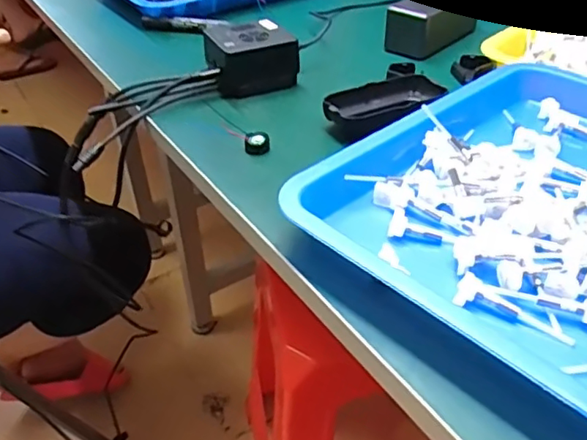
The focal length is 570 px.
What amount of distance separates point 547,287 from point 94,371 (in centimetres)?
99.2

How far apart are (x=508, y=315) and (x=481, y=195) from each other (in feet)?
0.319

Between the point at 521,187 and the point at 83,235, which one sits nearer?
the point at 521,187

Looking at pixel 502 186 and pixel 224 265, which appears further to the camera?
pixel 224 265

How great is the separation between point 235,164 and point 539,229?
0.789 ft

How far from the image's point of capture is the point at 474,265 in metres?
0.353

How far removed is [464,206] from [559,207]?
60 mm

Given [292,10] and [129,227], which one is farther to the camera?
[129,227]

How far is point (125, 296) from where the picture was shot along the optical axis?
0.894m

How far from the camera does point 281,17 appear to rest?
2.421ft

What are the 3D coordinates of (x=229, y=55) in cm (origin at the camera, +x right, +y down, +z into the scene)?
(-6.1, -15.6, 54.3)

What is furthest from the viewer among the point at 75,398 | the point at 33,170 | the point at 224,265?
the point at 224,265

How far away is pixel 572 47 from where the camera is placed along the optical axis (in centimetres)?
57.5

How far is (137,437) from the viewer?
109.1cm

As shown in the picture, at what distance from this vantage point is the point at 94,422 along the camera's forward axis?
1.093 m

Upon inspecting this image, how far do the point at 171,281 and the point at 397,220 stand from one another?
1170 millimetres

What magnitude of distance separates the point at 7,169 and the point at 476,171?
843mm

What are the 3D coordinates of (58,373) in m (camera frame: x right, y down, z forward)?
(-0.447, 0.292, 1.096)

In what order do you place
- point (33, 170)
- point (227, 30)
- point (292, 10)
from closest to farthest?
point (227, 30)
point (292, 10)
point (33, 170)

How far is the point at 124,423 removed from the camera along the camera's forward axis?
1098 millimetres

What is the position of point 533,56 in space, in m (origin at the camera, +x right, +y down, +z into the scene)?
(0.248, -0.168, 0.592)

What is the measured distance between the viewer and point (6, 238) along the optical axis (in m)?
0.816

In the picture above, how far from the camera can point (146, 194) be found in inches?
56.73
